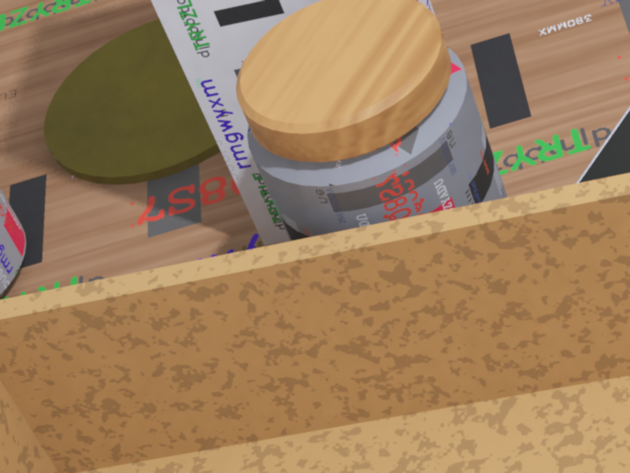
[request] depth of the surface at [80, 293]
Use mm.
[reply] 565 mm
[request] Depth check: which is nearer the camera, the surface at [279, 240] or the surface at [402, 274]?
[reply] The surface at [402, 274]
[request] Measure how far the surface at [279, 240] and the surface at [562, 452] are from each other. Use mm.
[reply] 152 mm
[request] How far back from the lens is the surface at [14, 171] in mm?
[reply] 751 mm
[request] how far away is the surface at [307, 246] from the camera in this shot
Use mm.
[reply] 548 mm
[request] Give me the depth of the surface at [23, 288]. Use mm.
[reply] 697 mm
